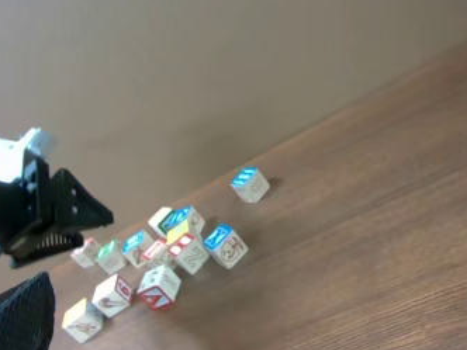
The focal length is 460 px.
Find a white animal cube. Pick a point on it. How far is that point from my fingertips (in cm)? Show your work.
Where the fingertips would meet: at (272, 303), depth ≈ 9.5 cm
White animal cube: at (111, 300), depth ≈ 51.3 cm
Ahead = object depth - fingertip depth = 51.3 - 9.5 = 41.8 cm
Right of the fingertips ≈ -18.3 cm
Down from the fingertips ≈ 15.1 cm
Straight-line distance = √(ahead² + right² + down²) = √(41.8² + (-18.3)² + 15.1²) = 48.1 cm
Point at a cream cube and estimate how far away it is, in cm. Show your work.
Location: (161, 283)
Edges: (144, 280), (177, 296)
Size in the image = √((177 - 144)² + (296 - 280)²) = 37 px
Physical size ≈ 3.8 cm
Distance from the camera = focal length · physical size / size in the image = 460 · 3.8 / 37 = 47.2 cm
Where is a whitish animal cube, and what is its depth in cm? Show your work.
Location: (83, 318)
Edges: (70, 309), (95, 334)
Size in the image = √((95 - 70)² + (334 - 309)²) = 35 px
Physical size ≈ 4.0 cm
Distance from the camera = focal length · physical size / size in the image = 460 · 4.0 / 35 = 52.6 cm
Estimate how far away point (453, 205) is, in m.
0.359
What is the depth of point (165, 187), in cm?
69.4
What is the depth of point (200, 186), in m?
0.689
